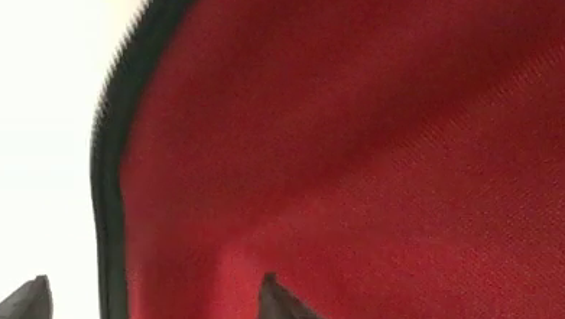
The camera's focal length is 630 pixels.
Looking at this photo, what's the depth of pixel (522, 49)? Tell me briefly.
The depth is 18.9 cm.
Is pixel (428, 6) at less than 30 cm from the camera?
Yes
Give me the range from the camera to pixel (505, 220). Tell me briefly.
Its depth is about 19.9 cm.
I'd like to know which is nearer the camera: pixel (533, 254) or pixel (129, 15). Tell me briefly.
Pixel (533, 254) is in front.
Camera-to-pixel (555, 171) range? Tell me briefly.
It's about 19.3 cm away.
How far does pixel (440, 166) lie from the point of view of this shot? Tell me briefly.
Maybe 20.2 cm.
